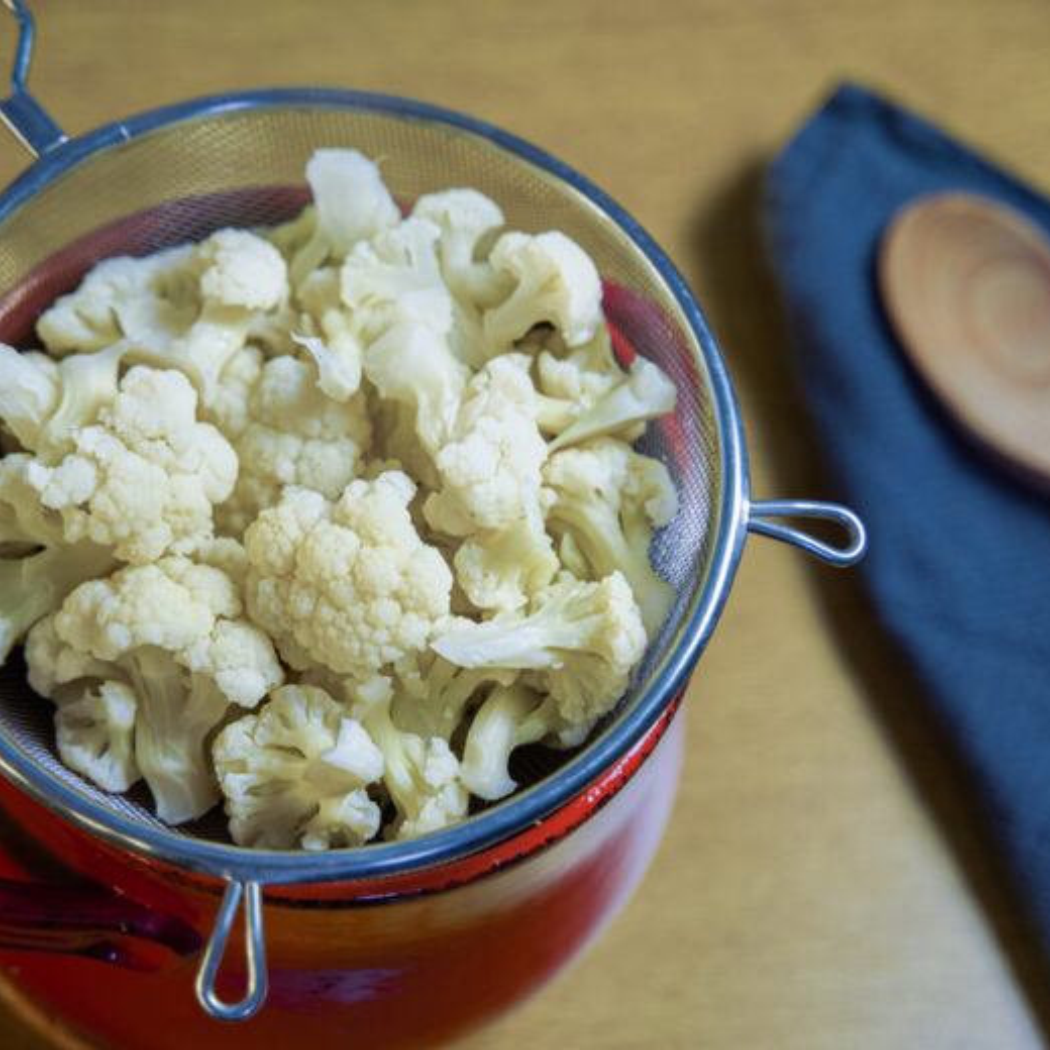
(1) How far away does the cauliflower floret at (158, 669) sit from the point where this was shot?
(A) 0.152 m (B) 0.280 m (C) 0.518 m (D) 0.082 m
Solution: C
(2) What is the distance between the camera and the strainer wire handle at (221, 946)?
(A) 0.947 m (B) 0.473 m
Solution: B
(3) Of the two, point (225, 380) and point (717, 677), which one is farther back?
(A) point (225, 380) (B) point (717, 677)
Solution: B
